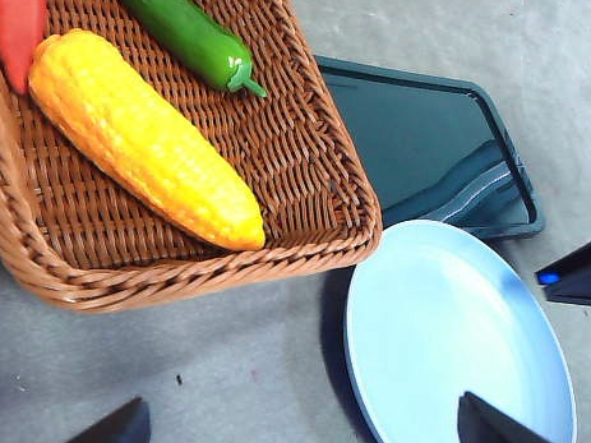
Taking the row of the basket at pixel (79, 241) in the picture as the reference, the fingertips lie below it.
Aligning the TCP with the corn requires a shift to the left.
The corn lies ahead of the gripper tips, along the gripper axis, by 0.173 m.
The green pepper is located 0.289 m from the end effector's fingertips.
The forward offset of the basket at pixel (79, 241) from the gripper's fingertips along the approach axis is 0.163 m.
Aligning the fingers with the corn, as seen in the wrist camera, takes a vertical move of 0.044 m up.
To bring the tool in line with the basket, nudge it left.
